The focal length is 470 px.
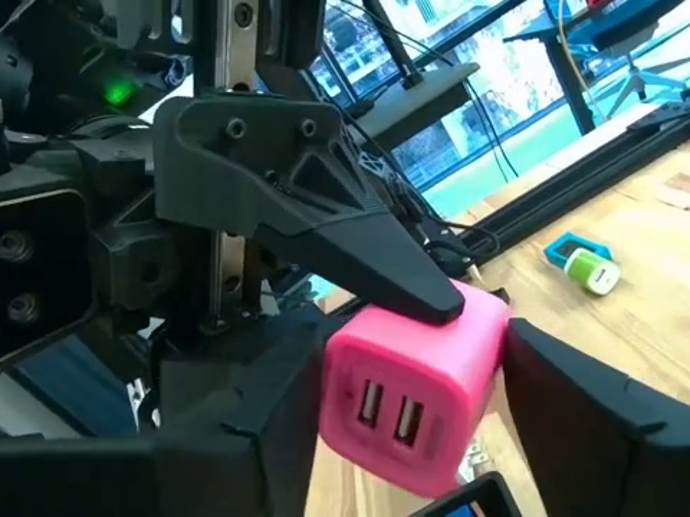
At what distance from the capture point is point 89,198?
132 millimetres

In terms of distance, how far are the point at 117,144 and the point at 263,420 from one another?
11.3cm

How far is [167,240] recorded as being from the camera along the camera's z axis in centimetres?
13.7

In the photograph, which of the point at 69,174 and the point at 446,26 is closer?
the point at 69,174

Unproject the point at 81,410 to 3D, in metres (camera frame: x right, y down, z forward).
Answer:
(-1.399, 0.807, 2.560)

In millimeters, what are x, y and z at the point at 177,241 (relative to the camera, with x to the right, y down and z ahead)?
(-49, -5, 140)

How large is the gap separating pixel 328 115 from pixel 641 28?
2906mm

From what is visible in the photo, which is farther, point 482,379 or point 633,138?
point 633,138

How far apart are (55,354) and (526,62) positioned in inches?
132.67

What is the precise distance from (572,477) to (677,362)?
0.951 ft

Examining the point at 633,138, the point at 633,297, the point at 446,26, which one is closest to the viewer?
the point at 633,297

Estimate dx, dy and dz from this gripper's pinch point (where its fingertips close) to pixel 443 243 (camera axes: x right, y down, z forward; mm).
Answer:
(94, -36, 413)

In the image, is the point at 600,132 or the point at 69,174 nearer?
the point at 69,174

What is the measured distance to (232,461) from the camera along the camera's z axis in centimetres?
5.3

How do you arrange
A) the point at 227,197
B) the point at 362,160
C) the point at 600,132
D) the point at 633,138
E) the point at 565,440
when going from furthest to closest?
the point at 600,132, the point at 633,138, the point at 362,160, the point at 227,197, the point at 565,440

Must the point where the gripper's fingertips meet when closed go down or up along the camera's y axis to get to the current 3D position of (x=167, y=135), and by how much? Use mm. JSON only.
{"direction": "up", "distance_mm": 47}

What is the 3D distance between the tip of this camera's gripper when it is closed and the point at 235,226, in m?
0.05

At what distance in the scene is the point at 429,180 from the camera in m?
3.39

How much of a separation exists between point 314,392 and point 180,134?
0.07 metres

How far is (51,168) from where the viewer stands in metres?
0.13

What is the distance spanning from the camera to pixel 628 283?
0.38 meters

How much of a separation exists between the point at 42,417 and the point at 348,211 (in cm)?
292.5

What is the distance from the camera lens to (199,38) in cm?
12.8

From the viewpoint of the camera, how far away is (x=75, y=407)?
254.8 centimetres

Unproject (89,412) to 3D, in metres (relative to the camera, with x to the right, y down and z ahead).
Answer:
(-1.369, 0.832, 2.587)

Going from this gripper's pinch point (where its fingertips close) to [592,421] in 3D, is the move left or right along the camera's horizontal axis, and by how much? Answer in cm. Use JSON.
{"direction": "right", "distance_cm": 1.9}

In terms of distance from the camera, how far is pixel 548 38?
6.940 ft
